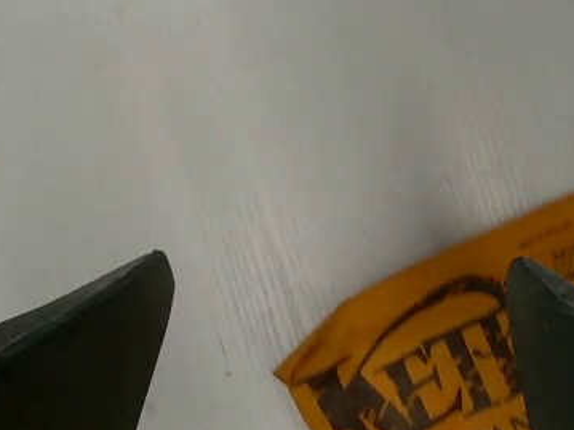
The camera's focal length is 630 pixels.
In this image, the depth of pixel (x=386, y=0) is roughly 324mm.
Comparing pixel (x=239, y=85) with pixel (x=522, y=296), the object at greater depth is pixel (x=239, y=85).
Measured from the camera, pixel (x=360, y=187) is 326mm away.
